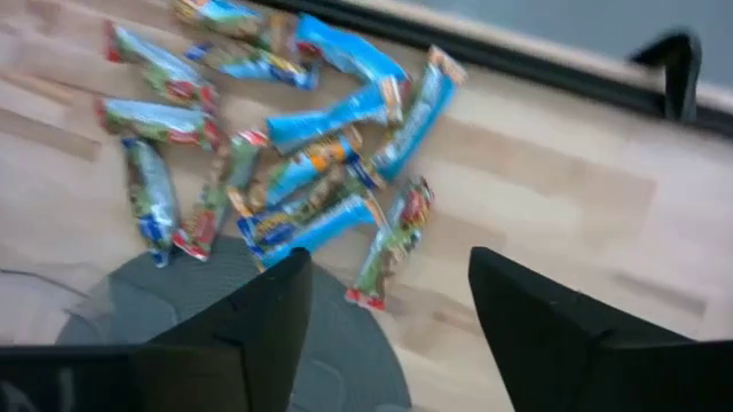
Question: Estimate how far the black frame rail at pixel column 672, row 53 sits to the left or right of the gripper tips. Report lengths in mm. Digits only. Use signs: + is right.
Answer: 247

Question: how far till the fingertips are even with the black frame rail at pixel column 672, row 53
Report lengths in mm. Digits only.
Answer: 239

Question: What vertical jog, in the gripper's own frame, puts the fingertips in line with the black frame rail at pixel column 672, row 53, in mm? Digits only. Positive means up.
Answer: 64

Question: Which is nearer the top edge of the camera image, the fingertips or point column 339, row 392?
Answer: the fingertips

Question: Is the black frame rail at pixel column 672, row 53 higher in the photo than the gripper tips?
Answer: yes

